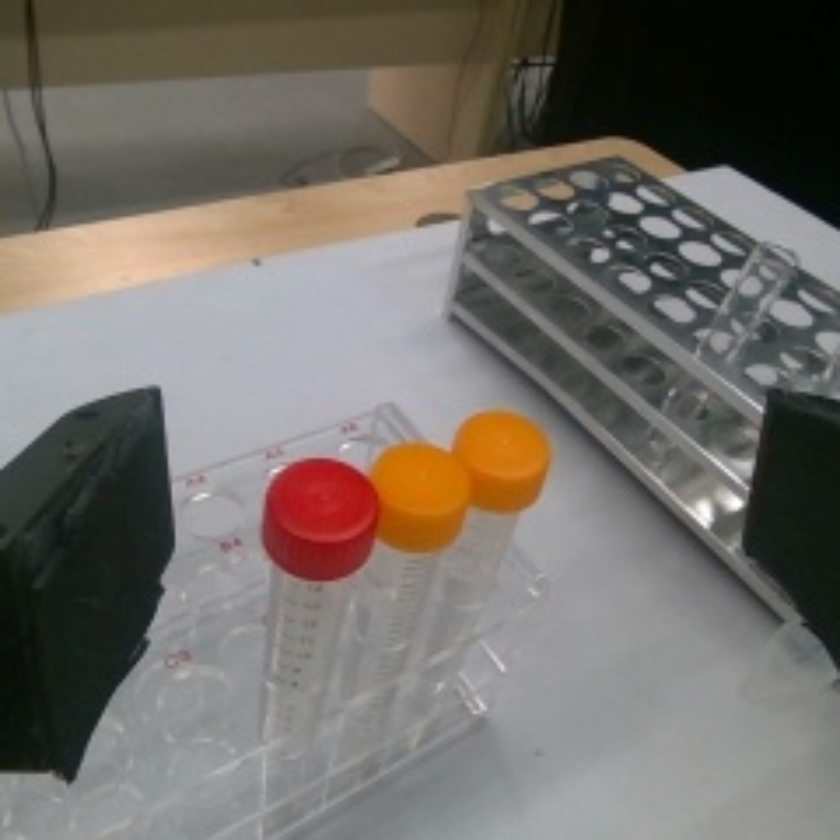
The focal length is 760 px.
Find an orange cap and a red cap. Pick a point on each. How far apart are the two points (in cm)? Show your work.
Orange cap: at (502, 446), depth ~ 15.9 cm
Red cap: at (323, 498), depth ~ 13.6 cm
Gap in the image plane ~ 3.7 cm
Depth gap = 15.9 - 13.6 = 2.3 cm
Straight-line distance = sqrt(gap in the image plane**2 + depth gap**2) = sqrt(3.7**2 + 2.3**2) = 4.4 cm
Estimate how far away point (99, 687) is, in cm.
7.7
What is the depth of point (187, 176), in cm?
189.8
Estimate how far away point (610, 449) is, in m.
0.32
